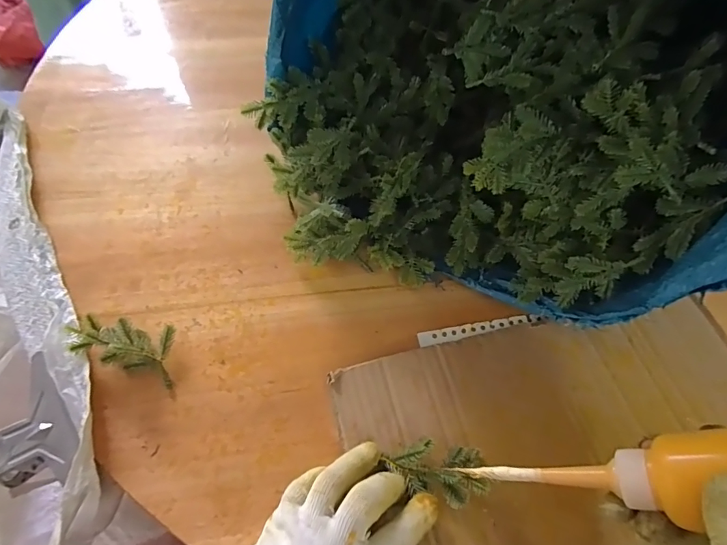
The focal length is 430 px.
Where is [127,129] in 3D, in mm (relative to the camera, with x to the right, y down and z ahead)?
(-266, -162, 483)

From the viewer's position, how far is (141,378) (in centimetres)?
33.5

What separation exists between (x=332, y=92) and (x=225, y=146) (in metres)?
0.14

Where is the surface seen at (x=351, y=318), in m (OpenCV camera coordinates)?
(-0.011, 0.039, 0.367)

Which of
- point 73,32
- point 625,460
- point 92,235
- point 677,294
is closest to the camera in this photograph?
point 625,460

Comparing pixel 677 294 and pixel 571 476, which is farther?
pixel 677 294

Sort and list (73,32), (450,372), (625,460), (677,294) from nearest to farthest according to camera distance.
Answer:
(625,460), (677,294), (450,372), (73,32)

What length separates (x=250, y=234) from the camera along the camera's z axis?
0.41 meters

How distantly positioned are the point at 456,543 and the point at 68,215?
17.46 inches

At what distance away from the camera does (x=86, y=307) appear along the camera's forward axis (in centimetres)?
36.4

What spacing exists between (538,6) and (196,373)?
1.261 feet

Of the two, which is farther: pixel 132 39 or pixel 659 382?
pixel 132 39

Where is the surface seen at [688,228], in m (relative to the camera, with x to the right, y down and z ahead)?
(0.221, -0.030, 0.291)

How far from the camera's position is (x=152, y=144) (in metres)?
0.47

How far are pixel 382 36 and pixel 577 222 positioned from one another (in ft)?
0.83

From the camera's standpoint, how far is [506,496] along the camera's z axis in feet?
0.96

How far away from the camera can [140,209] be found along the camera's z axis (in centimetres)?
42.5

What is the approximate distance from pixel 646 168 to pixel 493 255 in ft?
0.40

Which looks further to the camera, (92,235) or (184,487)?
(92,235)

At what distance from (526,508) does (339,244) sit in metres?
0.24

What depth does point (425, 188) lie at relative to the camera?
387 mm

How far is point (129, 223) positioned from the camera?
415 mm

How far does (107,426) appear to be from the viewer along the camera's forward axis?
0.32 meters
